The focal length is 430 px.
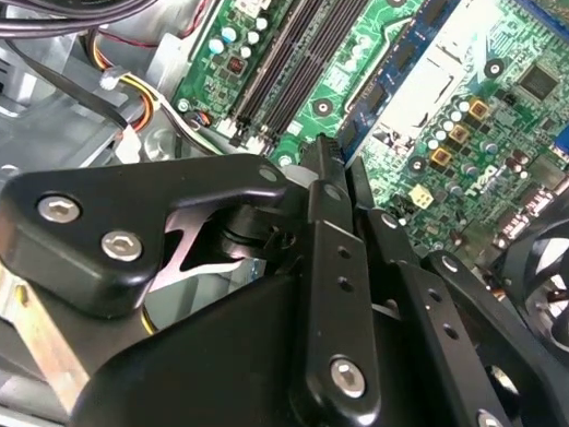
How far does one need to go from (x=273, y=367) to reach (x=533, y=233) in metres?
0.231

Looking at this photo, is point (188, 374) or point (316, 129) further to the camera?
point (316, 129)

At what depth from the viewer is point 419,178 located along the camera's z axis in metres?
0.288

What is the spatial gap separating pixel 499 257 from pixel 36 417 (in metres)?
0.251

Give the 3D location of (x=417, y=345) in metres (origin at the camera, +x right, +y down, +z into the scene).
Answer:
(0.026, 0.026, 0.084)

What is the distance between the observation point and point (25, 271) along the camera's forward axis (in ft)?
0.243

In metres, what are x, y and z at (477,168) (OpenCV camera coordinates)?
(0.129, -0.030, 0.282)

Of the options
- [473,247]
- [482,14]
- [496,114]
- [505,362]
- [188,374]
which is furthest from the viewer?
[473,247]

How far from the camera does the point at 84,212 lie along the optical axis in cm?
7.8

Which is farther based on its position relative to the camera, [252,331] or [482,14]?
[482,14]

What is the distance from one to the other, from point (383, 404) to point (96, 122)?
0.600ft

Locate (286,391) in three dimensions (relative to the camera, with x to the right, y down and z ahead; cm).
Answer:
(0.0, 2.8, 6.9)

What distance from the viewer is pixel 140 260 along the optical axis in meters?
0.075

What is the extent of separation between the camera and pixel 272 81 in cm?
25.2

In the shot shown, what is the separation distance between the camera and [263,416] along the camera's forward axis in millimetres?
64

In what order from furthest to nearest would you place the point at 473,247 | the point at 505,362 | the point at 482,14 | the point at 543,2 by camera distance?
1. the point at 473,247
2. the point at 482,14
3. the point at 543,2
4. the point at 505,362

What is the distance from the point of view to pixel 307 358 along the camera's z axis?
6.7 cm

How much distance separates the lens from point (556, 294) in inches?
8.75

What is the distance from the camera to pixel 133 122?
0.780ft

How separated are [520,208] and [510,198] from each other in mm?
11

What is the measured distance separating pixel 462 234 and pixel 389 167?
0.080 meters

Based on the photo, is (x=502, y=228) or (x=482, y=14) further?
(x=502, y=228)

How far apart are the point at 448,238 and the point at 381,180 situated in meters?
0.072
